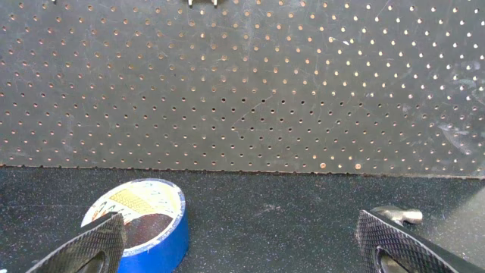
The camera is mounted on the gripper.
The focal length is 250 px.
(1) Which way, and how far, should the hand shift sideways to be centered on the tape roll? Use a full sentence.
Solution: The off-center distance of the tape roll from the gripper centerline is 10.7 cm to the left.
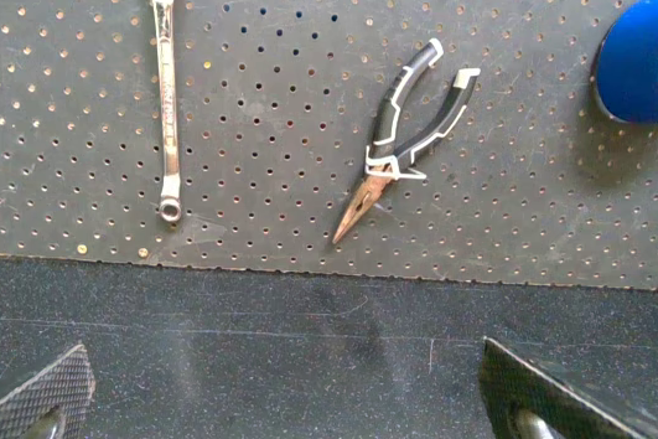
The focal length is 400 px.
(2) Which way, and how far, should the hand shift sideways to be centered on the wrench? Use a full sentence.
Solution: The off-center distance of the wrench from the gripper centerline is 9.2 cm to the left.
